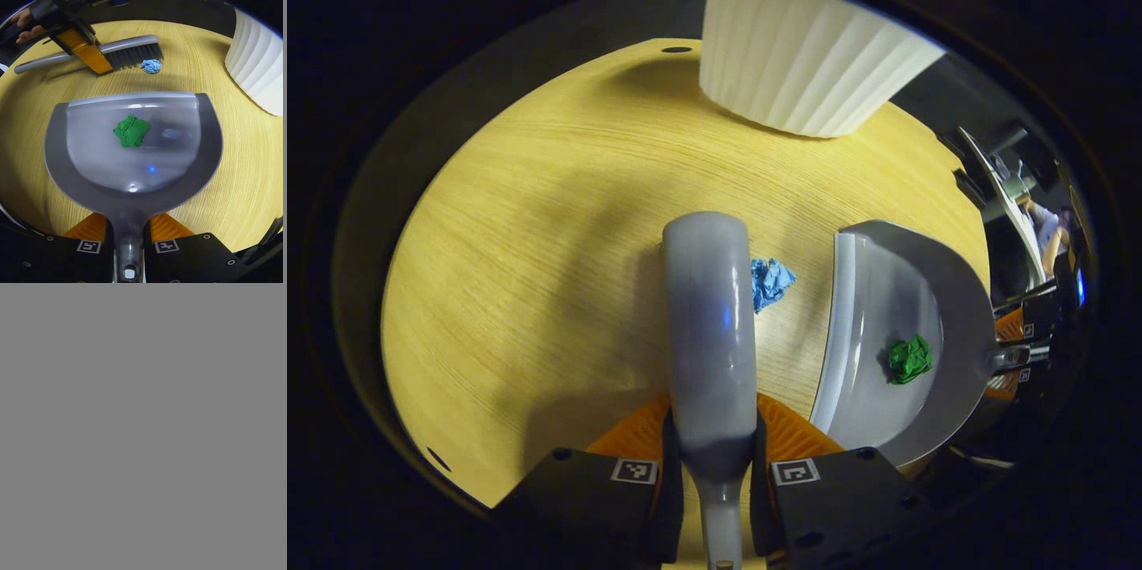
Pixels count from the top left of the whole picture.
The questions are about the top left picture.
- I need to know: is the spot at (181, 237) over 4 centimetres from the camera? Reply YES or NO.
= YES
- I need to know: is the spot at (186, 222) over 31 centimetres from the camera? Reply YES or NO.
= NO
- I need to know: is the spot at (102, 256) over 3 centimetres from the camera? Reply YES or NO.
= YES
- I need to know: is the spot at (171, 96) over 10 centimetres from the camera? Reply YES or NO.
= YES
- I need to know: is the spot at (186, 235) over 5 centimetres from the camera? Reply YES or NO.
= YES
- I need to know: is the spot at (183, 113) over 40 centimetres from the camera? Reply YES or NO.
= NO
